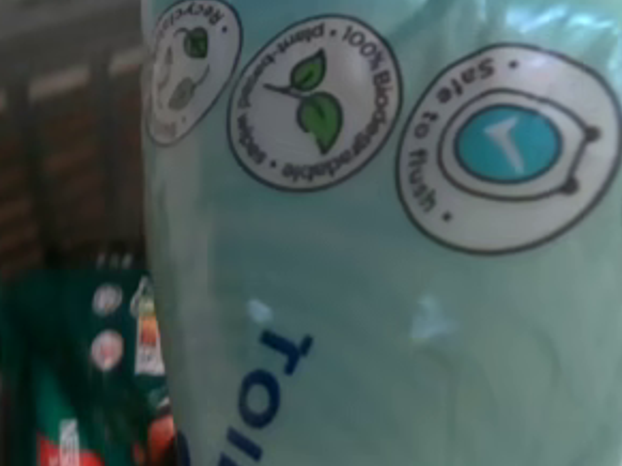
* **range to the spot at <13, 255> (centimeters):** 34.9
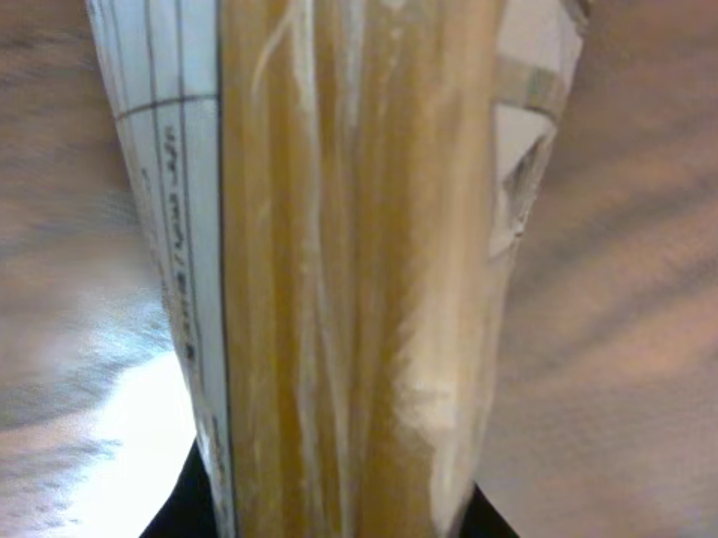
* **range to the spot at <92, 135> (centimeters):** 9.5
